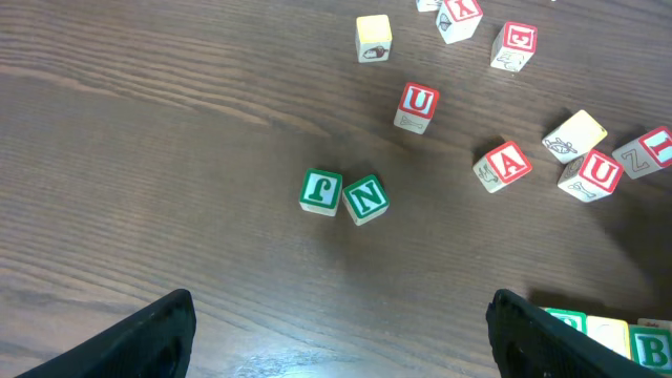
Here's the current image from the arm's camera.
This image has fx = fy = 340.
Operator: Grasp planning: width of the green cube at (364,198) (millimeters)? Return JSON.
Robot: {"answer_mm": 32}
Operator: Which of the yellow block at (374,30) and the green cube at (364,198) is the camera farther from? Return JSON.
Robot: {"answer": "yellow block"}
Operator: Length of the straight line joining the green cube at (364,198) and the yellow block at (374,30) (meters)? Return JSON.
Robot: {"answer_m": 0.162}
